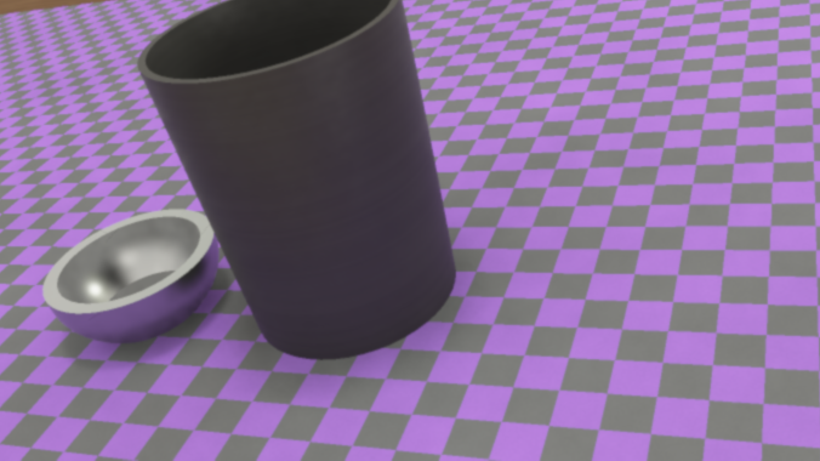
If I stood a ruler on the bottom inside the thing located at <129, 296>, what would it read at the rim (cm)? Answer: 1.9
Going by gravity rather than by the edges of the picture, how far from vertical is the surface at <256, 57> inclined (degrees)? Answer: 3
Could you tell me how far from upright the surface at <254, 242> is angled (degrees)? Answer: 3
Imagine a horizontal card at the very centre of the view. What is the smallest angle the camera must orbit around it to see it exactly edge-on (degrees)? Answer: 31
